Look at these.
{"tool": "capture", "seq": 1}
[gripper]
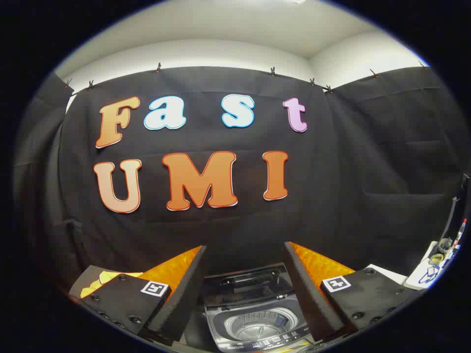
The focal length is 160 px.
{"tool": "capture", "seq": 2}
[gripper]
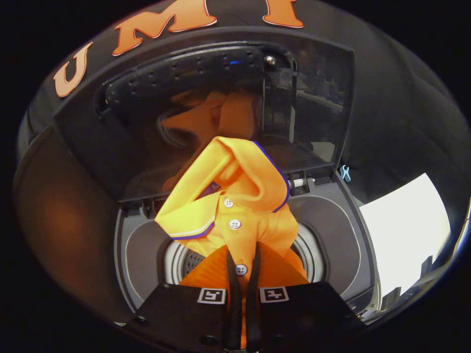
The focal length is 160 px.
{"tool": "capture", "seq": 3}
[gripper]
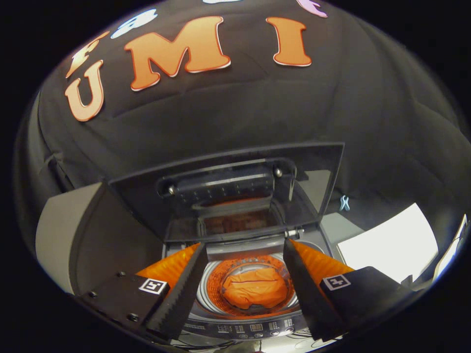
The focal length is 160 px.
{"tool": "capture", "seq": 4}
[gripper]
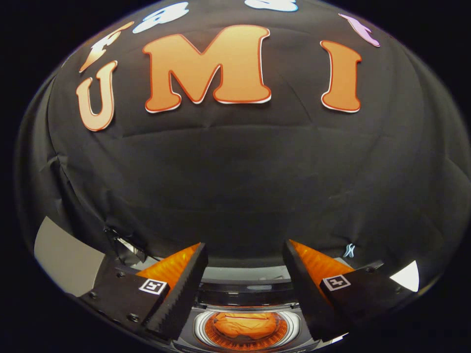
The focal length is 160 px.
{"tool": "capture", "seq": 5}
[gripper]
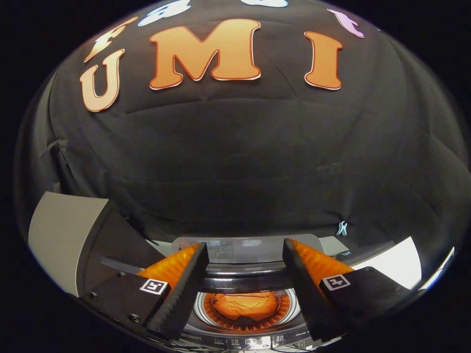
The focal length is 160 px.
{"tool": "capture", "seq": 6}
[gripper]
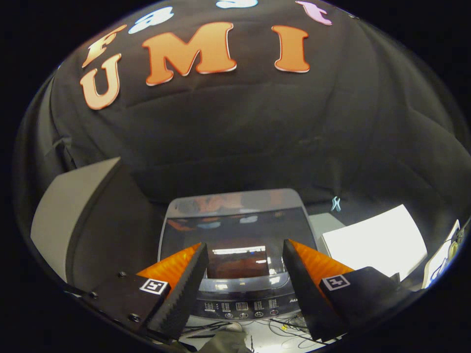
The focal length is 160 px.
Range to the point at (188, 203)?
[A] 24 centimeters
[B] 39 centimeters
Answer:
B
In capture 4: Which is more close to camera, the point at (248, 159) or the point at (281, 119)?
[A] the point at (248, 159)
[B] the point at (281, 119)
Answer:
B
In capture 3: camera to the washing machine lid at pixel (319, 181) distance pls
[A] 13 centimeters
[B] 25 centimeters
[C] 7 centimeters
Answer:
B
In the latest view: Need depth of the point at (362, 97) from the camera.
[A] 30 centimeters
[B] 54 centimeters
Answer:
B
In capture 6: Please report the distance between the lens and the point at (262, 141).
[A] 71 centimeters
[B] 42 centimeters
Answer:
A
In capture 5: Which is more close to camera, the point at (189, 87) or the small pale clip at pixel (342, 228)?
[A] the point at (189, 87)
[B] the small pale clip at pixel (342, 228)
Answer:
A
